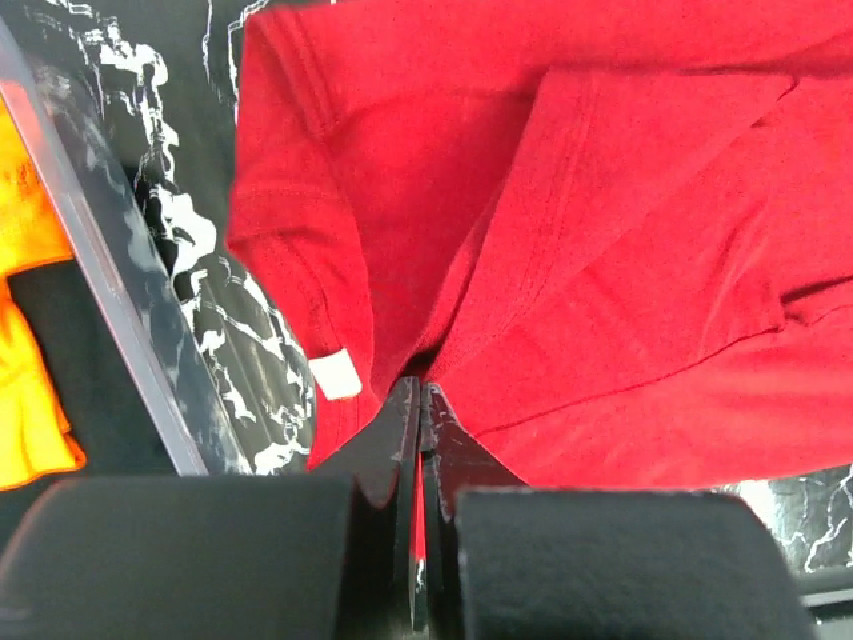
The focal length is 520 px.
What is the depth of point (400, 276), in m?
0.255
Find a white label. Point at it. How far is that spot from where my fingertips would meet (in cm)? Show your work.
Where the fingertips would meet: at (421, 392), depth ≈ 14.9 cm
White label: at (336, 376), depth ≈ 27.9 cm
Forward = object depth - fingertip depth = 27.9 - 14.9 = 13.0 cm
Right of the fingertips ≈ -4.7 cm
Down from the fingertips ≈ 0.8 cm
Distance = √(forward² + right² + down²) = √(13.0² + (-4.7)² + 0.8²) = 13.8 cm
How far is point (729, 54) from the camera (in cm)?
23.8
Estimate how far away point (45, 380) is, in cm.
25.9
